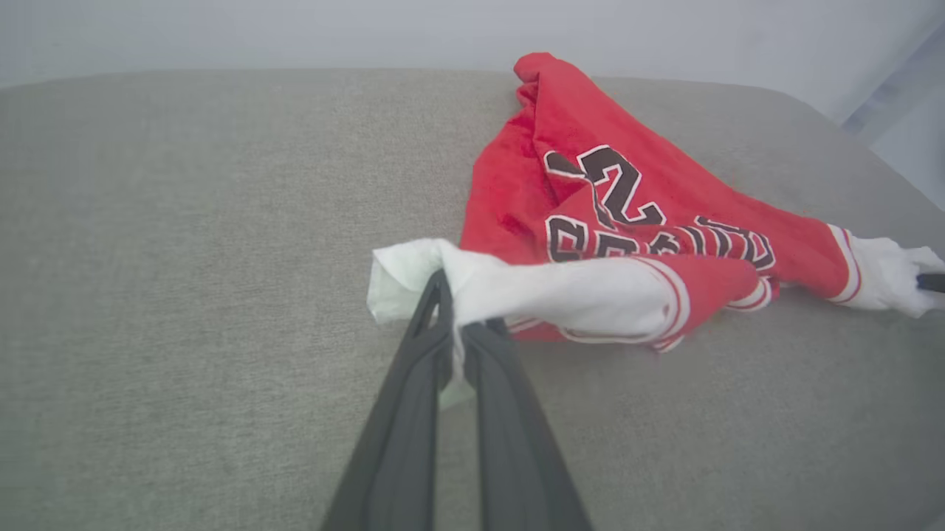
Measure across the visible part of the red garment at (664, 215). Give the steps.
True size: about 28.5 cm
Endpoints: (489, 144), (855, 294)
Apparent size = sqrt((855 - 489)^2 + (294 - 144)^2) = 396 px
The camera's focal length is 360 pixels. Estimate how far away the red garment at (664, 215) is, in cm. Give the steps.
Distance = focal length * true size / apparent size = 360 * 28.5 / 396 = 25.9 cm
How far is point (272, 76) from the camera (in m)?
0.361
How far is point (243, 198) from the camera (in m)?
0.246
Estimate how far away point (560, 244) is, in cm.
20.7
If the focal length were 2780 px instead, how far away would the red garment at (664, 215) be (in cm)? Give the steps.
Distance = focal length * true size / apparent size = 2780 * 28.5 / 396 = 200.1 cm
